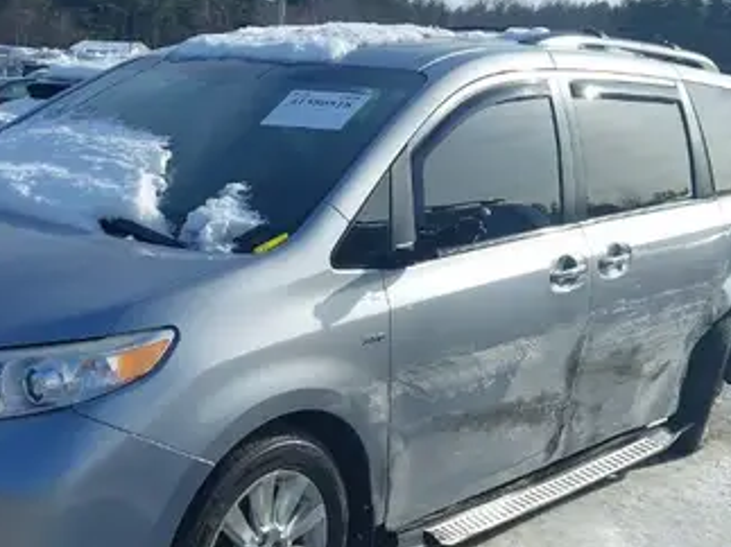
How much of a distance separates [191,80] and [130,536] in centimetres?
201

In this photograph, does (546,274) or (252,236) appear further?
(546,274)

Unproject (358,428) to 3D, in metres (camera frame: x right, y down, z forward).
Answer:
(-0.02, 0.45, 3.40)

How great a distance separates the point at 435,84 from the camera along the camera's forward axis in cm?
385

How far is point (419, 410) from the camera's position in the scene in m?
3.62

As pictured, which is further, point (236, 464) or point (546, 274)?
point (546, 274)

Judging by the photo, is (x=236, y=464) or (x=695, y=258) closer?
(x=236, y=464)

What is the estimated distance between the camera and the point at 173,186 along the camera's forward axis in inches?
144

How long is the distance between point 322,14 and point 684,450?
57938mm

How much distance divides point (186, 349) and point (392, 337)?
77cm

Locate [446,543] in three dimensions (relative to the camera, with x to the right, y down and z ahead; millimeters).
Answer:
(263, 874, 3818)

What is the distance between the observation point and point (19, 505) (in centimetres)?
263

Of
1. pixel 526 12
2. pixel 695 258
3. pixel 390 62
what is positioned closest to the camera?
pixel 390 62

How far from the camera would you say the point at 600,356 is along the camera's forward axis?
451 cm

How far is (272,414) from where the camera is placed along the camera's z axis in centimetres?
309

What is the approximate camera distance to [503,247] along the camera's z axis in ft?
13.0

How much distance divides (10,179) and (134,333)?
4.16 ft

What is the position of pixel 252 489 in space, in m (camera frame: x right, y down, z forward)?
(-0.30, 0.58, 3.11)

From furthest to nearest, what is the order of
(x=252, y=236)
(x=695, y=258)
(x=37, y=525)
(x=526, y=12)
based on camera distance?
(x=526, y=12)
(x=695, y=258)
(x=252, y=236)
(x=37, y=525)

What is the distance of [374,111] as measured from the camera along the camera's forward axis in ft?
12.3

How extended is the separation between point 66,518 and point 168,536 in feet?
0.99

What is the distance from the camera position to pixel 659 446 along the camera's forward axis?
5.29 metres

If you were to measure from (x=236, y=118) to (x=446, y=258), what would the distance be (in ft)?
2.79
